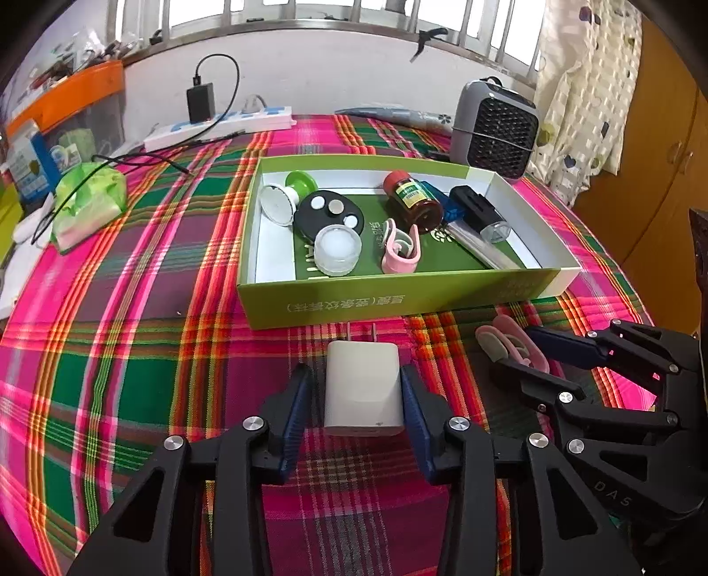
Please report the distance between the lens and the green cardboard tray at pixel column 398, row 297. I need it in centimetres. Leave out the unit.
13.7

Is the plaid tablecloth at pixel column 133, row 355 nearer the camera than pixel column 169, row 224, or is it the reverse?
plaid tablecloth at pixel column 133, row 355

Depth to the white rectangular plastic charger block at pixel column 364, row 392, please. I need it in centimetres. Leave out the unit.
10.6

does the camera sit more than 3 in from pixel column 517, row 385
yes

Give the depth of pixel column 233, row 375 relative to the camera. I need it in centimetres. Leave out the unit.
12.1

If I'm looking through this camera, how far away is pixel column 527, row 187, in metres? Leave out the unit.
0.336

